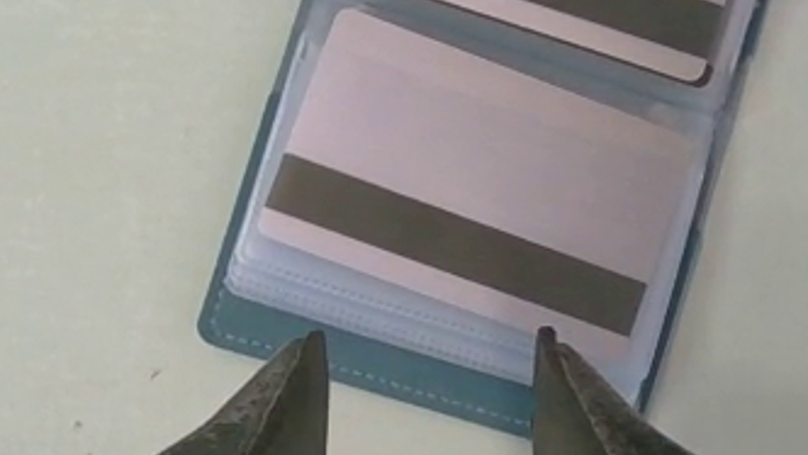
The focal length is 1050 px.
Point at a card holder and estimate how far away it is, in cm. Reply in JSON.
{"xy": [502, 98], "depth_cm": 24.1}
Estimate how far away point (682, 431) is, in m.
0.248
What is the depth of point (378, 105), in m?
0.238
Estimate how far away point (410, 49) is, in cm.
24.0
